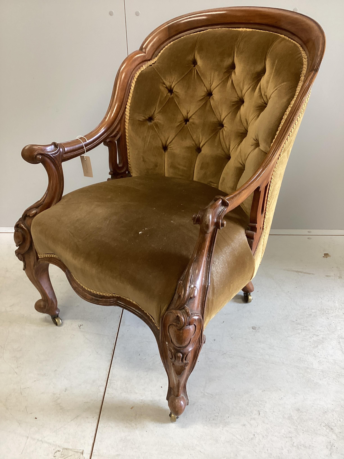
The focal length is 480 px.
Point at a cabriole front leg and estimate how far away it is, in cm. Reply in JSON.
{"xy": [189, 308], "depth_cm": 106.6}
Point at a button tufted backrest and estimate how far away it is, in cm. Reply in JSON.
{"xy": [212, 105], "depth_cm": 148.6}
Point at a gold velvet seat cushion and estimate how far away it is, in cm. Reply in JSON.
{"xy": [143, 239], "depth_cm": 117.0}
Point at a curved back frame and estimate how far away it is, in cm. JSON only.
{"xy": [189, 26], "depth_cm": 149.4}
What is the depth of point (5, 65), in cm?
177.0
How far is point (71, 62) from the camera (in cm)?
175.0
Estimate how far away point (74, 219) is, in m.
1.276
